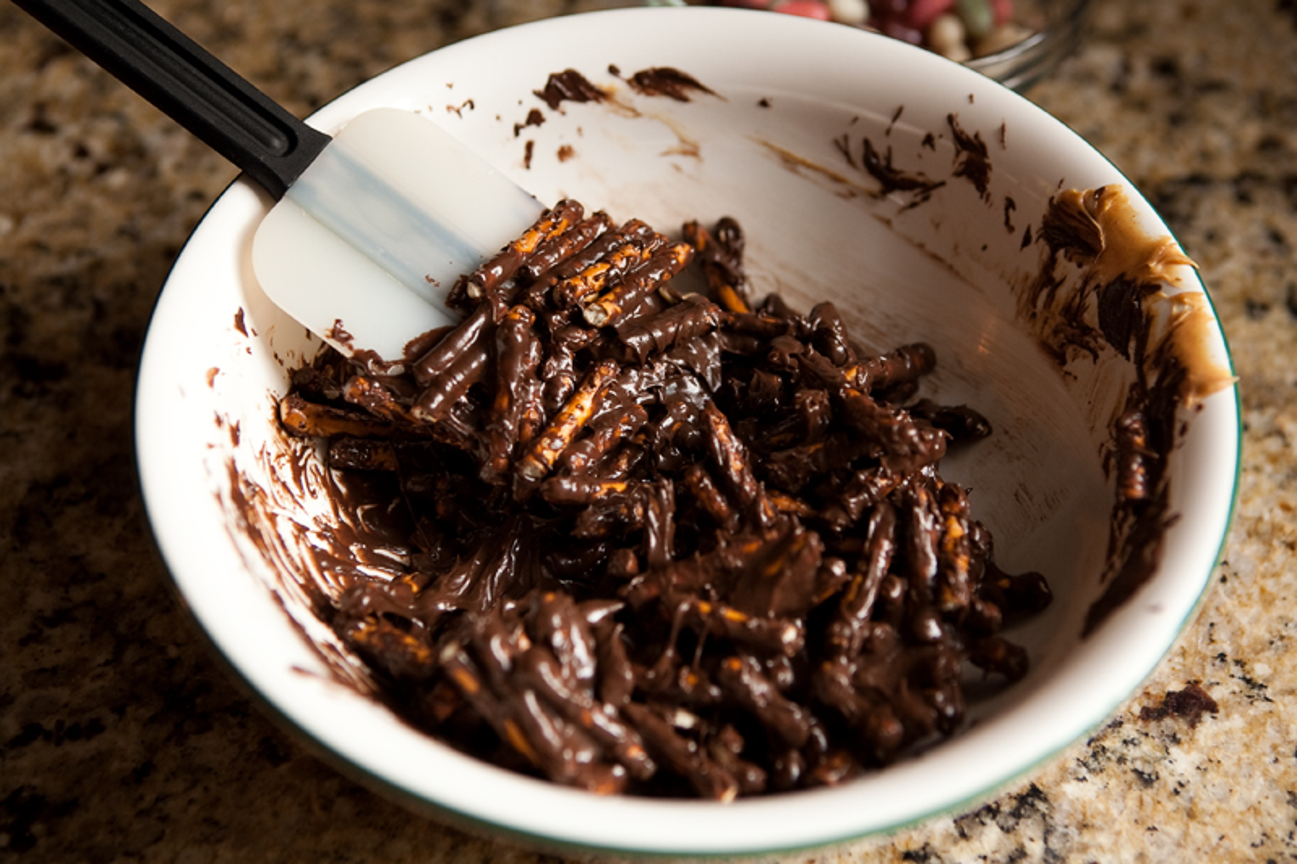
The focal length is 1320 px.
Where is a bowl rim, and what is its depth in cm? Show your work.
Location: (566, 795)
Opposite edges: (136, 438), (1150, 673)
Apparent size = sqrt((1150 - 136)**2 + (673 - 438)**2) = 1041 px
Physical size ~ 19.7 cm
Depth = focal length * physical size / apparent size = 1320 * 19.7 / 1041 = 25.0 cm
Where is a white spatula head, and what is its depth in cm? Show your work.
Location: (386, 232)
Opposite edges: (276, 303), (490, 164)
Apparent size = sqrt((490 - 276)**2 + (303 - 164)**2) = 255 px
Physical size ~ 6.4 cm
Depth = focal length * physical size / apparent size = 1320 * 6.4 / 255 = 33.1 cm
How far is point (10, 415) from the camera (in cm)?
37.8
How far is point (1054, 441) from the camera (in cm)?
32.7
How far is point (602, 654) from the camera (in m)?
0.277
